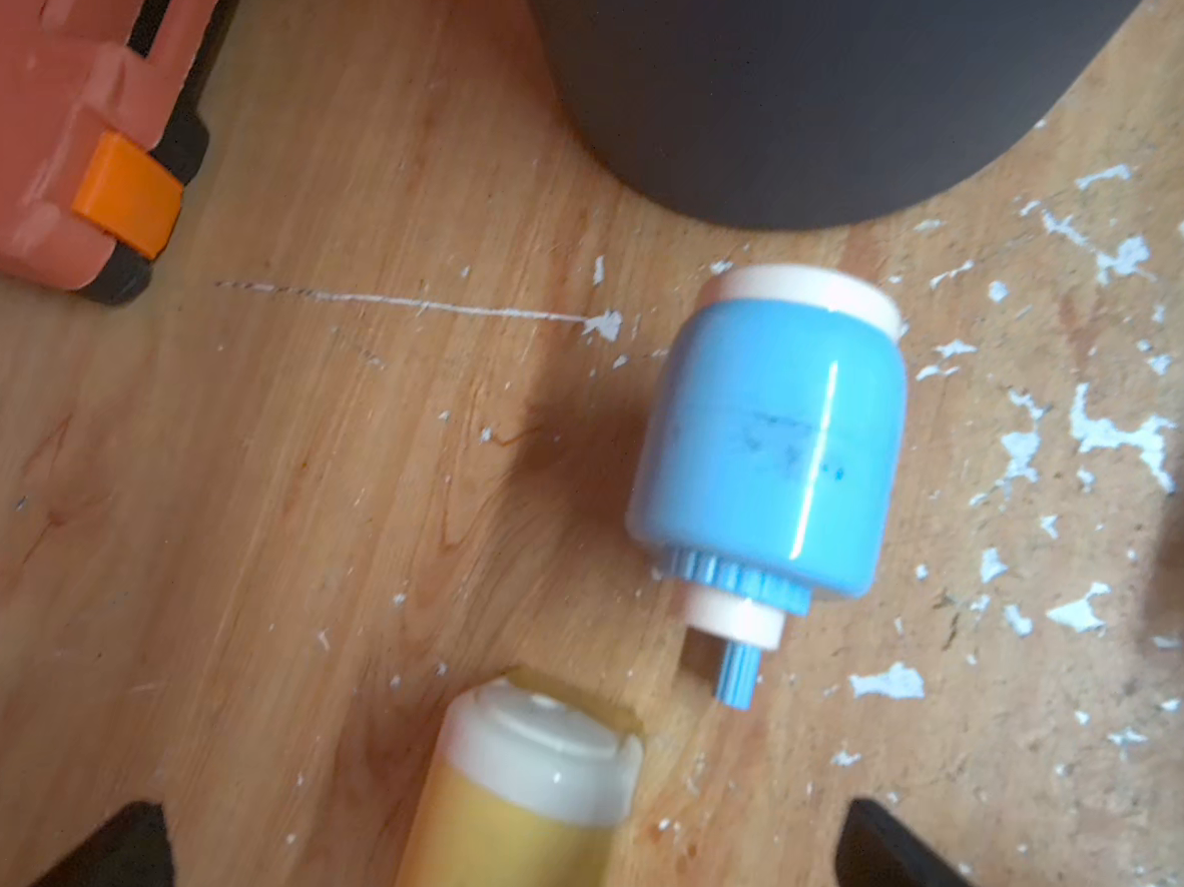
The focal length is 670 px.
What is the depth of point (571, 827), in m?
0.14
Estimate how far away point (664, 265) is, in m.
0.24
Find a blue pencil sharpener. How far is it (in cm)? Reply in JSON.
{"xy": [761, 494], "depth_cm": 14.1}
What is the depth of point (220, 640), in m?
0.26
